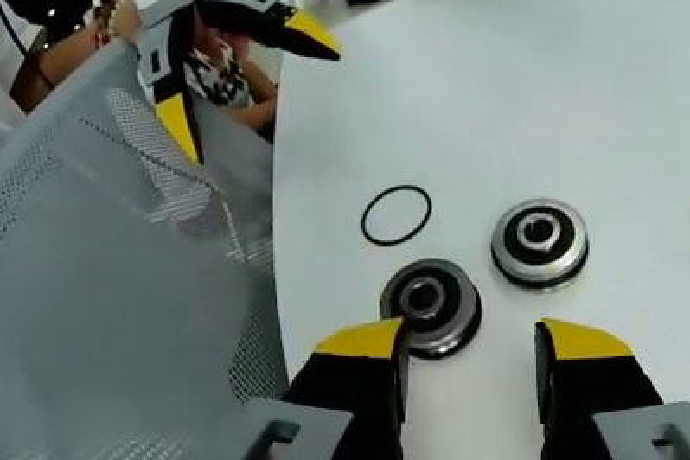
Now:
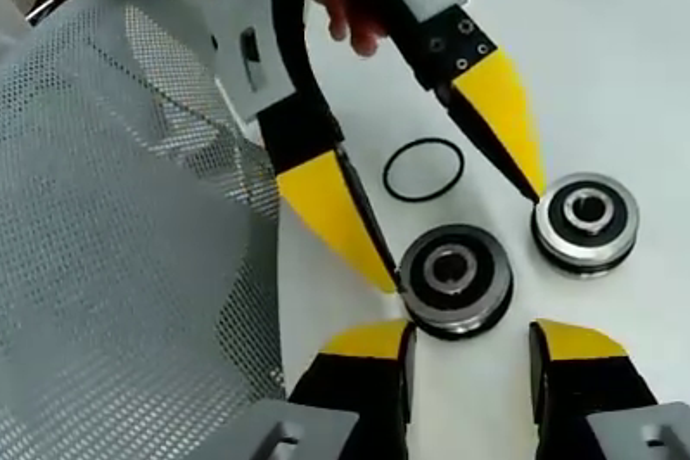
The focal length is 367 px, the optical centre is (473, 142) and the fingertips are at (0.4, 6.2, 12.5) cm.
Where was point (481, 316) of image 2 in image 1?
[454, 335]
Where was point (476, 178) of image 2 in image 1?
[442, 217]
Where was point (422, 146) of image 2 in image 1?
[393, 194]
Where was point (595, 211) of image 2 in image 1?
[545, 232]
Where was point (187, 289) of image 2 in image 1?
[197, 342]
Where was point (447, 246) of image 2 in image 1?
[418, 279]
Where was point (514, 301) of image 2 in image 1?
[484, 320]
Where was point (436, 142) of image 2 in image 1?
[405, 189]
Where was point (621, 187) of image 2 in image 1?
[568, 207]
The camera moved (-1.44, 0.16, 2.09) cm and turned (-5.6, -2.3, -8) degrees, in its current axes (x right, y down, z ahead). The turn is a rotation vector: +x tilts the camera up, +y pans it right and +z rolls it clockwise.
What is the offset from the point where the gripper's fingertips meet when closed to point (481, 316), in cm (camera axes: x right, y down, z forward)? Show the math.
Same point in image 1: (454, 335)
Lens distortion: too large to triangulate
Estimated depth ≈ 11.5 cm
Right of the camera ≈ 0.3 cm
Down from the camera ≈ 5.9 cm
Offset = (right, down, depth) − fingertips = (0.3, 5.9, 11.5) − (0.4, 6.2, 12.5) = (-0.1, -0.3, -1.0) cm
Is that point where the fingertips would close? yes
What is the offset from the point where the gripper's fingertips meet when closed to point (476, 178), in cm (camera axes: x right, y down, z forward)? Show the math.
Same point in image 1: (442, 217)
Lens distortion: small
With the camera's turn undone = (442, 217) rotated by (5.6, 2.3, 8) degrees = (450, 176)
Disparity in x = 450 − 476 = -26 px
Pixels from centre = 450 − 473 = -23 px
Depth = (focal length × move right − pixels from centre × move ahead) ÷ disparity = (367 × (-1.44) − (-23) × 2.09) ÷ (-26) = (-528.48 − (-48.07)) ÷ (-26) = -480.41 ÷ (-26) = 18.5 cm
Right of the camera = (x − centre x) × depth ÷ focal length = (476 − 473) × 18.5 ÷ 367 = 0.2 cm
Down from the camera = (y − centre y) × depth ÷ focal length = (178 − 142) × 18.5 ÷ 367 = 1.8 cm
Offset = (right, down, depth) − fingertips = (0.2, 1.8, 18.5) − (0.4, 6.2, 12.5) = (-0.2, -4.4, 6.0) cm
Is that point where the fingertips would close? no
